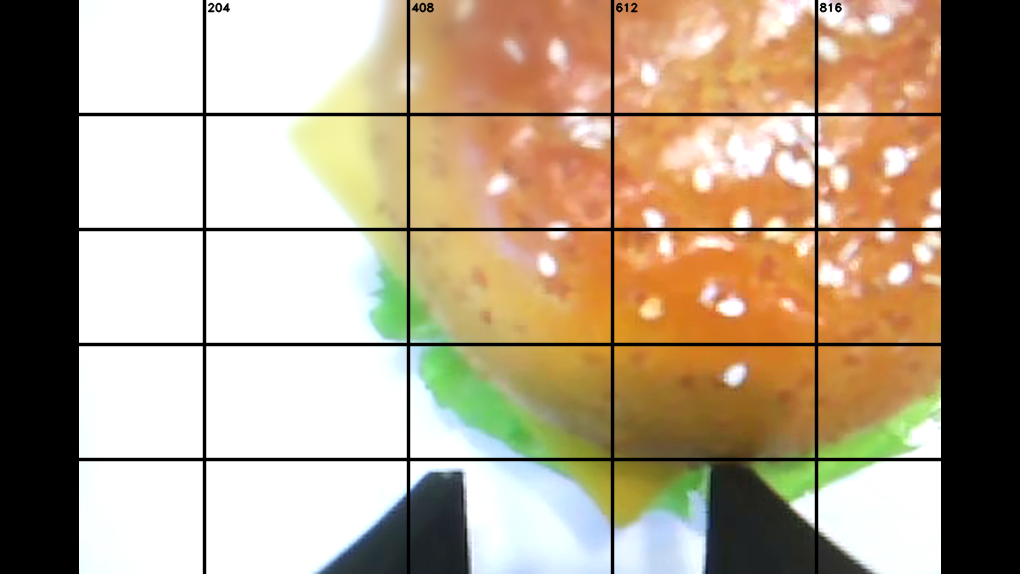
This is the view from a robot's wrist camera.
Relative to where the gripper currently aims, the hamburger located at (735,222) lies 0.016 m right and 0.052 m up.
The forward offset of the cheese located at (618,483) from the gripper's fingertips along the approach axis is 0.026 m.
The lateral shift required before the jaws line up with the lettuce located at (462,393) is 0.022 m left.
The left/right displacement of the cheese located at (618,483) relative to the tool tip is 0.007 m right.
